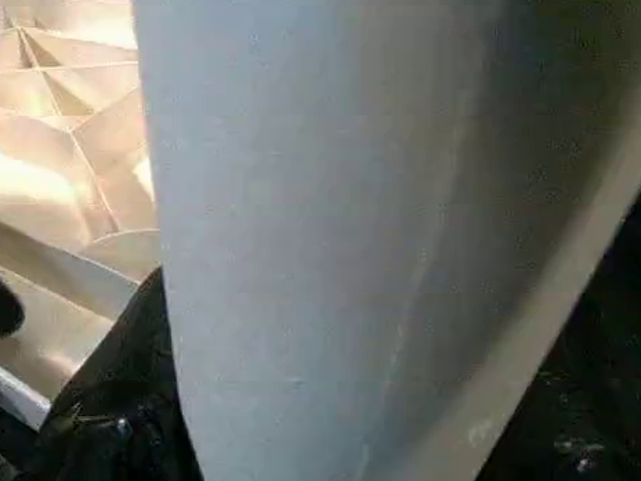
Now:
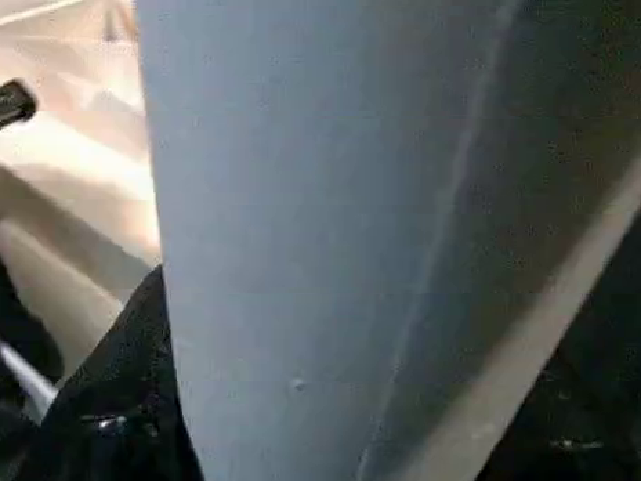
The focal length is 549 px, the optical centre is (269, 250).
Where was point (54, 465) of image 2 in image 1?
on the gripper
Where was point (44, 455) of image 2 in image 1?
on the gripper
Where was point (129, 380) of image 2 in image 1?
on the gripper
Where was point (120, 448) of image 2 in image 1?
on the gripper
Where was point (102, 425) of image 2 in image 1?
on the gripper
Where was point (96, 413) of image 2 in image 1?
on the gripper
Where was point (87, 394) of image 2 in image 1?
on the gripper
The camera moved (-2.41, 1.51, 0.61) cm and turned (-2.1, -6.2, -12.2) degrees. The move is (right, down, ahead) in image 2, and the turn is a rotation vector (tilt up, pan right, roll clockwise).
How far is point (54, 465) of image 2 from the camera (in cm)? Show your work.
Same point in image 1: it moves with the camera, so can't triangulate
Depth by eye: about 6.2 cm
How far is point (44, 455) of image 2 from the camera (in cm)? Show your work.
Same point in image 1: it moves with the camera, so can't triangulate
Depth by eye: about 6.3 cm
